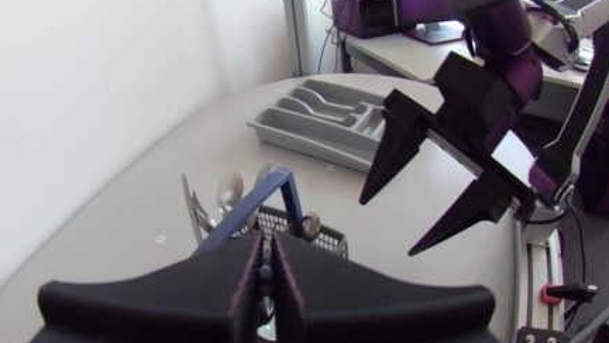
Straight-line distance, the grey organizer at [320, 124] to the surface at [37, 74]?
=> Roughly 65.5 centimetres.
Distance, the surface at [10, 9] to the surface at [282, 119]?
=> Roughly 69.5 centimetres.
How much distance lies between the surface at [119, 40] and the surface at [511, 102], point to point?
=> Roughly 80.2 centimetres.
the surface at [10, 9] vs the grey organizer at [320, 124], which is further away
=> The grey organizer at [320, 124].
